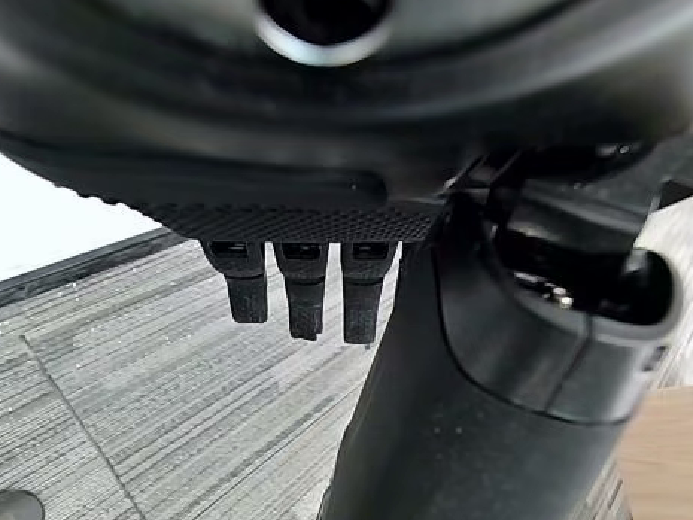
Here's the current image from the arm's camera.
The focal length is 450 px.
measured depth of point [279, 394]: 66.1 centimeters
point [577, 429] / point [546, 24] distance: 5.0 centimeters
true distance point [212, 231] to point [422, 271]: 4.2 centimeters
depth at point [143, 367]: 56.9 centimeters
